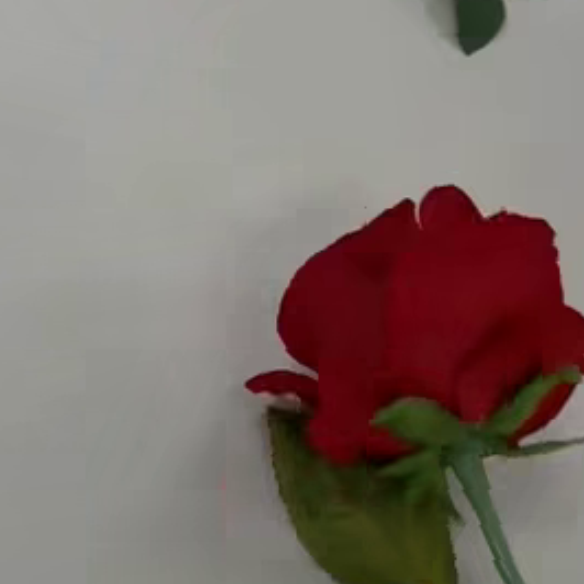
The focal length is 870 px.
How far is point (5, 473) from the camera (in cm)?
22.7
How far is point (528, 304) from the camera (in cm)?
22.2
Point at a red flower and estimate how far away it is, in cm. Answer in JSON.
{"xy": [457, 308], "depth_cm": 21.3}
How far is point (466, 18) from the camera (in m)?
0.425
